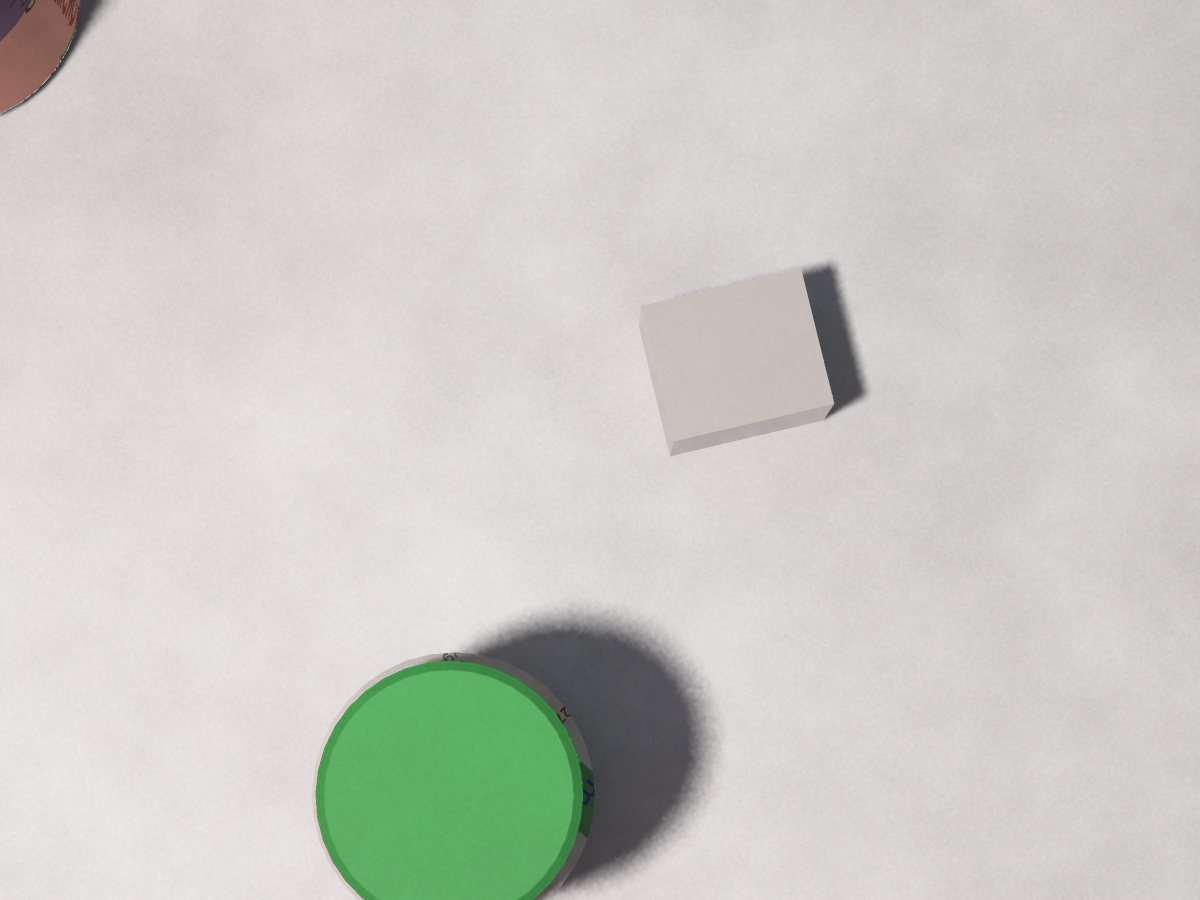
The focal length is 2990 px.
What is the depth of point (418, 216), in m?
0.742
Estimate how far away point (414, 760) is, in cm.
62.0
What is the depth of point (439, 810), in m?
0.619
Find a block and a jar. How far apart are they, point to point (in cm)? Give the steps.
Block: at (735, 362), depth ~ 70.3 cm
Jar: at (453, 784), depth ~ 62.0 cm
Gap in the image plane ~ 11.0 cm
Depth gap = 70.3 - 62.0 = 8.3 cm
Total distance = sqrt(gap in the image plane**2 + depth gap**2) = sqrt(11.0**2 + 8.3**2) = 13.8 cm
